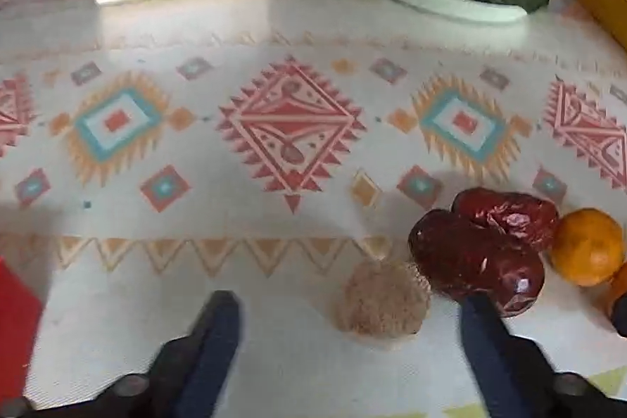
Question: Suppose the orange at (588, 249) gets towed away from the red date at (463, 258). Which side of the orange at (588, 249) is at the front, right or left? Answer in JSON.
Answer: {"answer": "right"}

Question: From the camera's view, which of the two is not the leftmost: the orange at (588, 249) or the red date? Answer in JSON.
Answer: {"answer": "the orange"}

